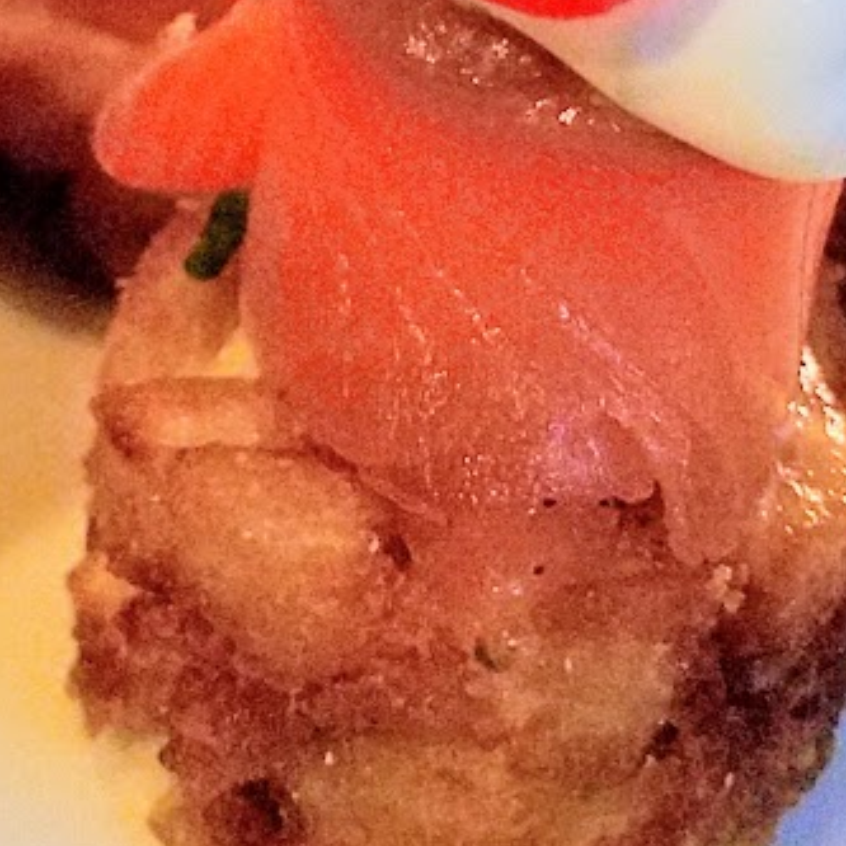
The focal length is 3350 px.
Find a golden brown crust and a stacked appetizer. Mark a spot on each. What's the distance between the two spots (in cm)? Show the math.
Golden brown crust: pixel (456, 666), depth ≈ 15.7 cm
Stacked appetizer: pixel (527, 235), depth ≈ 15.8 cm
Difference across the image ≈ 2.1 cm
Depth difference = 15.8 − 15.7 = 0.1 cm
Total distance = √(difference across the image² + depth difference²) = √(2.1² + 0.1²) = 2.1 cm
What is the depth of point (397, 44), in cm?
15.9
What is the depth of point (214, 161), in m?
0.18
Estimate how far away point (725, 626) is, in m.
0.16
